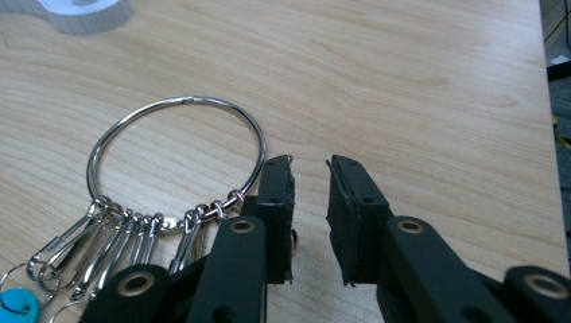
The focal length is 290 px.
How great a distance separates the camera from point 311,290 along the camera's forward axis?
0.118 metres

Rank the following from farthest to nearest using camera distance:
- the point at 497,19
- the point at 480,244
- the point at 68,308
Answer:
the point at 497,19
the point at 480,244
the point at 68,308

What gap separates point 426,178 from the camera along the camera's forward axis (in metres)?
0.151

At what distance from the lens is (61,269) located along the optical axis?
0.387 ft

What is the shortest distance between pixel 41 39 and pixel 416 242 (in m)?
0.274

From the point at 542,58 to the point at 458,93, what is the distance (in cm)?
9.1

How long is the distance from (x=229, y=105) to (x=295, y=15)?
120 millimetres

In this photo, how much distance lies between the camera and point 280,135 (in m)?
0.164

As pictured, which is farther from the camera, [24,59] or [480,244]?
[24,59]

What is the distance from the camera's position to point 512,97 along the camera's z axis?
191 mm

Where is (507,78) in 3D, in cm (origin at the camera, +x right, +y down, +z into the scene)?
(15.6, -5.9, 20.3)

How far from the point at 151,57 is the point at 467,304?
219 mm

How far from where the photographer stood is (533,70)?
20.9 centimetres

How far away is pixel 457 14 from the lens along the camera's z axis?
252 millimetres

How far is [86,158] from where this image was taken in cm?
15.1

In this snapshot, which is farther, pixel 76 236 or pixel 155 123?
pixel 155 123

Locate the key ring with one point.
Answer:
(177,162)

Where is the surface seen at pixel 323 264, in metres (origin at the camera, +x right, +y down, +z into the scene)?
(0.017, 0.043, 0.124)
